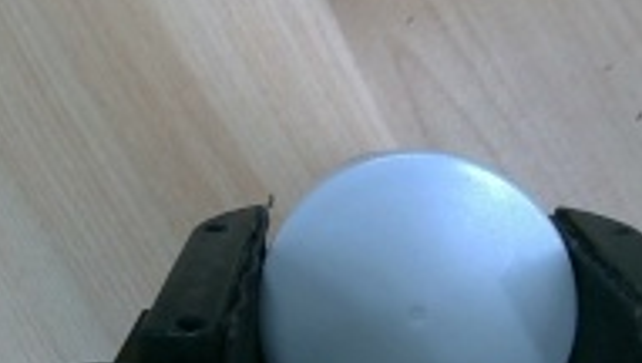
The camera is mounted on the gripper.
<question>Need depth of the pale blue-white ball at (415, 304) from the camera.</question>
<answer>The distance from the camera to the pale blue-white ball at (415, 304) is 3.4 inches.</answer>
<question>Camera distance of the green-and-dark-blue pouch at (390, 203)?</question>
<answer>I can't answer that: there isn't a green-and-dark-blue pouch in the photo.</answer>
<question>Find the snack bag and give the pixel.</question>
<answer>This image doesn't seem to have a snack bag in it.</answer>
